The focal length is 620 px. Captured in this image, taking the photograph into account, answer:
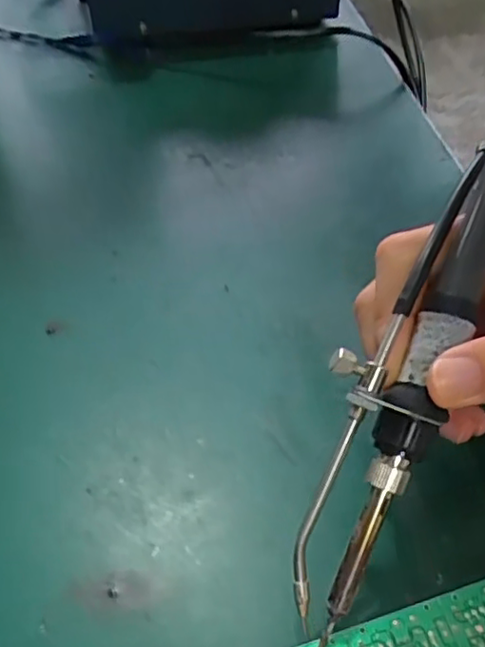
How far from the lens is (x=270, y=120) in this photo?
409 mm

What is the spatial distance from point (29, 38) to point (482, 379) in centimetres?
40.7

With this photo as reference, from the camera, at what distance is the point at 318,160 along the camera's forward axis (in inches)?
15.13

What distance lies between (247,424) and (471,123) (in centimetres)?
144.6

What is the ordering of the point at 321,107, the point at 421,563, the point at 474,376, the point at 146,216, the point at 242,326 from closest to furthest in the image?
the point at 474,376
the point at 421,563
the point at 242,326
the point at 146,216
the point at 321,107

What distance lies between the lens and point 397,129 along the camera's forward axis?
0.406 m

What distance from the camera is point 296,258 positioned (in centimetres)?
32.7

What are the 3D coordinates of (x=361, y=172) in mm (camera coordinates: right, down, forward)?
(71, -88, 376)

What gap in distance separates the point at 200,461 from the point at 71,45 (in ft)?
1.065

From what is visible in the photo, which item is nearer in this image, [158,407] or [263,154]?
[158,407]

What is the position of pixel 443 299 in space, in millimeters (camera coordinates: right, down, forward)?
(62, -7, 188)

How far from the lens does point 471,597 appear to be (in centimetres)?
19.7

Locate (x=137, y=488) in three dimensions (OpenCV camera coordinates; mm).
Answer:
(-42, 66, 244)

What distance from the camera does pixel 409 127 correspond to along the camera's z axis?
40.5 centimetres

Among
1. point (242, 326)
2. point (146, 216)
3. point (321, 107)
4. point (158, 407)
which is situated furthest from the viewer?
point (321, 107)

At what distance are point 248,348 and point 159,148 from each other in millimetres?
155

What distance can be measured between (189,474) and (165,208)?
0.168 metres

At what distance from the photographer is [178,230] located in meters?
0.349

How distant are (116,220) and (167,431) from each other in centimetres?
14.1

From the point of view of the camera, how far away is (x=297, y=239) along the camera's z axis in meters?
0.341

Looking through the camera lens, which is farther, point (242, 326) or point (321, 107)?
point (321, 107)

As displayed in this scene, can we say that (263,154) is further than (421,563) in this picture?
Yes

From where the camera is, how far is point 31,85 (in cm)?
43.9
